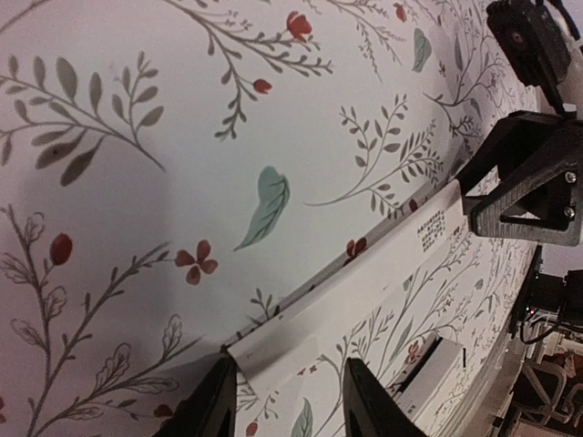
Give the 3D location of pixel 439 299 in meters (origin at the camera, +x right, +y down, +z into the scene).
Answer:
(0.100, 0.056, 0.185)

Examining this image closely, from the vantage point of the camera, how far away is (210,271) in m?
0.089

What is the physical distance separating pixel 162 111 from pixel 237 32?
36mm

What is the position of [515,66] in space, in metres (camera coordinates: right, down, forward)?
(0.139, -0.091, 0.142)

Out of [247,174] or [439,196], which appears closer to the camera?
[247,174]

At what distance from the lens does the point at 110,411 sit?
0.071 metres

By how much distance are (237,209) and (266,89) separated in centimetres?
3.9

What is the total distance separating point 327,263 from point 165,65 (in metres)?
0.088

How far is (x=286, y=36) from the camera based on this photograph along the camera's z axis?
96 mm

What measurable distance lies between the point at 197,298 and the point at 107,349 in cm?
3.1

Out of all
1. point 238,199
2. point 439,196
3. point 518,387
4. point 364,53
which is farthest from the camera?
point 518,387

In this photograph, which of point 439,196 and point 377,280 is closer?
point 377,280

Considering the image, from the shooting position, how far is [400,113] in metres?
0.138

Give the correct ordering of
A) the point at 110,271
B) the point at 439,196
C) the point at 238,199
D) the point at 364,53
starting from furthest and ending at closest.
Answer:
the point at 439,196 > the point at 364,53 > the point at 238,199 > the point at 110,271

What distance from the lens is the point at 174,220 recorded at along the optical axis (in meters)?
0.081

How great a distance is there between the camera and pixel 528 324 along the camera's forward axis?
1.344 ft

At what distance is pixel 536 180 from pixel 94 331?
192mm

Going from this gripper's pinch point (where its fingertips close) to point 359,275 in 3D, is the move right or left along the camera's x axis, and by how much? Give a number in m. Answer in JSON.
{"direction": "right", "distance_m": 0.028}

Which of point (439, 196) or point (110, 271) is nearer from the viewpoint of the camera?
point (110, 271)

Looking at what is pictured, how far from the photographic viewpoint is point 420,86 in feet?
0.486

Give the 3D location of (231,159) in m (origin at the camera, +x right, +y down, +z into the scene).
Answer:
(-0.017, -0.016, 0.090)

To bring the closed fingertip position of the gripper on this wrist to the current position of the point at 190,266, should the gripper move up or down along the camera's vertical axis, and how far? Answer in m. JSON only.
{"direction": "up", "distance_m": 0.038}

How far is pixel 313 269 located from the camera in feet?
0.371

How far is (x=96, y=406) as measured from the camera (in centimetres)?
6.8

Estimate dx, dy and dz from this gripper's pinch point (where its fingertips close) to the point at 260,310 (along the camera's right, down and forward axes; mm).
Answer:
(-10, -20, 9)

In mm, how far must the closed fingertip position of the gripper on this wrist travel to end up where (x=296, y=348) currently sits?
17

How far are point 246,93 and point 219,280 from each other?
5.8 centimetres
